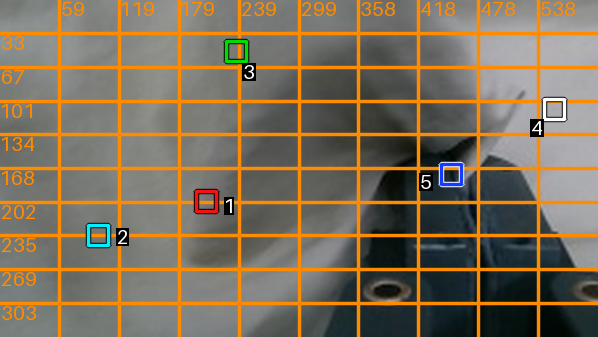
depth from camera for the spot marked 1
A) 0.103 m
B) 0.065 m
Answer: A)
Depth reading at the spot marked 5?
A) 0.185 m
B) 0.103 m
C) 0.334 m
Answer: B)
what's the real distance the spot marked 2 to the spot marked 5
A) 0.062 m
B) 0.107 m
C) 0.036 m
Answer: A)
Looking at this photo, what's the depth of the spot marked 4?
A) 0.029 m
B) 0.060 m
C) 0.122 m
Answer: C)
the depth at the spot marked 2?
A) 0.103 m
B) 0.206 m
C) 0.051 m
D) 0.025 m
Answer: A)
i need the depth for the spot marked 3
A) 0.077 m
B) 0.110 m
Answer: B)
